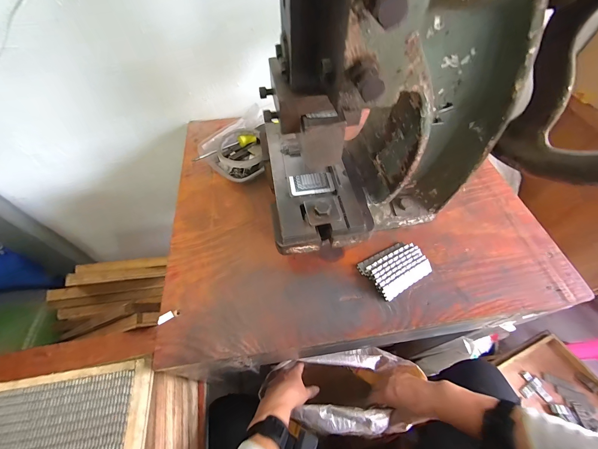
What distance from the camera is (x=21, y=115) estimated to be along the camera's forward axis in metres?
0.550

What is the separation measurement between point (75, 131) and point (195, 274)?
519mm

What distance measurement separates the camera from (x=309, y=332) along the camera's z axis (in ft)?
1.166

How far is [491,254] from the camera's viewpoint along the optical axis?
411 mm

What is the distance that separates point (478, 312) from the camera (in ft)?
1.181

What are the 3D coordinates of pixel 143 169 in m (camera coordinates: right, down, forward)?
(-0.423, -0.148, 0.721)

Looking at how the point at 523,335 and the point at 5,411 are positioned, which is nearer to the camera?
the point at 5,411

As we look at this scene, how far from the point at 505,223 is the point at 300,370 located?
460mm

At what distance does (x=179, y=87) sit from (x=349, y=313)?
0.553 m

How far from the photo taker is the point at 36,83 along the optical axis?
53.1 cm

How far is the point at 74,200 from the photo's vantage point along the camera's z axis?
29.06 inches

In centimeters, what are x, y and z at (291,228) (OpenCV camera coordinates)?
(-1.0, 0.4, 32.2)

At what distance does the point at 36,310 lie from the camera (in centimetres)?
85.0

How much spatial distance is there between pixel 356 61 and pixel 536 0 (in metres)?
0.168

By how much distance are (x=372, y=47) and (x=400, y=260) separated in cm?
29.1

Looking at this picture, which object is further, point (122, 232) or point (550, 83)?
point (122, 232)

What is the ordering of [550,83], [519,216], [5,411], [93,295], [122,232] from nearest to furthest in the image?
1. [550,83]
2. [5,411]
3. [519,216]
4. [93,295]
5. [122,232]

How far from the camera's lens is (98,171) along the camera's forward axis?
69.1 cm

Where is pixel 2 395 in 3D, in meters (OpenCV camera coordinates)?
(-0.378, 0.218, 0.339)

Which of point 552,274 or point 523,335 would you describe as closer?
point 552,274

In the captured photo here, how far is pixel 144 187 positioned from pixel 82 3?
0.426 metres

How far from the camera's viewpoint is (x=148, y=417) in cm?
34.2

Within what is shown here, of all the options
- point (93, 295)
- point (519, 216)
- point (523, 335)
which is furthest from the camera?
point (523, 335)
